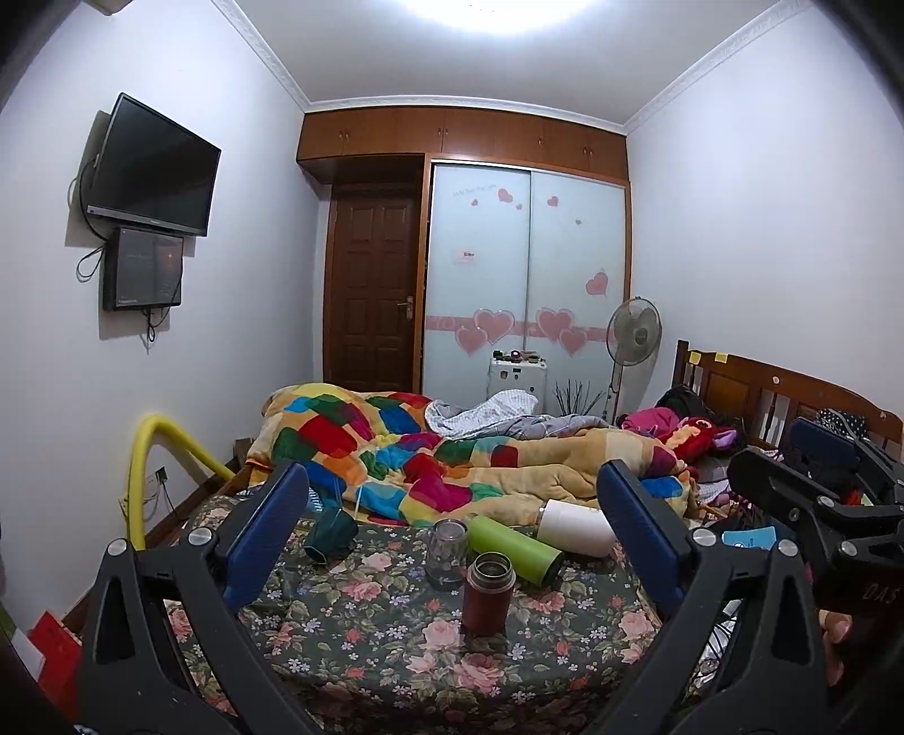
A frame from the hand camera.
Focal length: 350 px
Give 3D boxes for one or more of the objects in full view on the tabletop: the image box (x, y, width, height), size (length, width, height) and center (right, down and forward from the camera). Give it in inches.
1. red thermos bottle: [462, 552, 54, 84], [2.1, 1.9, 4.9], [1.6, 11.6, 14.4] in

